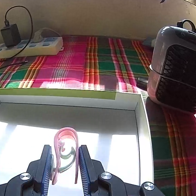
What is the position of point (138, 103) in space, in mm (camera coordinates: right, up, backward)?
(60, -7, -207)

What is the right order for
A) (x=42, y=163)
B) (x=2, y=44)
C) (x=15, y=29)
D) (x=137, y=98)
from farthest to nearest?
(x=2, y=44), (x=15, y=29), (x=137, y=98), (x=42, y=163)

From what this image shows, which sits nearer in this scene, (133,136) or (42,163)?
(42,163)

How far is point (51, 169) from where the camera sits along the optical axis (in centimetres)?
9.4

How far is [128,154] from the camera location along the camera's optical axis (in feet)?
0.56

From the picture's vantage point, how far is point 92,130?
7.55 inches

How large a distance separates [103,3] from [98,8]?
0.03 meters

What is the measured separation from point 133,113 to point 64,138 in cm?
13.2

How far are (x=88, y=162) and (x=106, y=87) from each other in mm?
182

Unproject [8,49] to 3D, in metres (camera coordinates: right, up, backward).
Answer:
(-0.258, 0.157, -0.347)

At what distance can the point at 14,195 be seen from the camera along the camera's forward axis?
5.0cm

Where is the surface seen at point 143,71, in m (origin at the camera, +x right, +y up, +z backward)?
(0.109, 0.061, -0.316)

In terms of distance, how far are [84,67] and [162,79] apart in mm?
172

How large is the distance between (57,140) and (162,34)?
19.0cm

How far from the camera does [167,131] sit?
0.20m

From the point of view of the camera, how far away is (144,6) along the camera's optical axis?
374mm

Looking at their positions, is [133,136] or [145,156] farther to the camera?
[133,136]

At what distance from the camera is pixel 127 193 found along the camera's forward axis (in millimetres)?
67

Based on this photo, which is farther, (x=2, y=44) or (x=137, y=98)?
(x=2, y=44)

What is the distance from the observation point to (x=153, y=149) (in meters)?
0.18

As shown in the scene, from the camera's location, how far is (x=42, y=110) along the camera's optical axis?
0.21 meters

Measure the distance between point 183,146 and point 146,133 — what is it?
84 millimetres

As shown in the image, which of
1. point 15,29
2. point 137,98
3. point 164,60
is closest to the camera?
point 164,60
